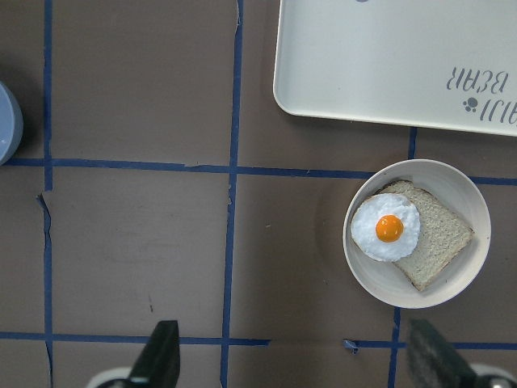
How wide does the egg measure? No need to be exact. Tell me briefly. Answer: The estimated width of the egg is 9 centimetres.
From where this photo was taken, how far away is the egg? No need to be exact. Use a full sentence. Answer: Judging by eye, the egg is 48 centimetres from the camera.
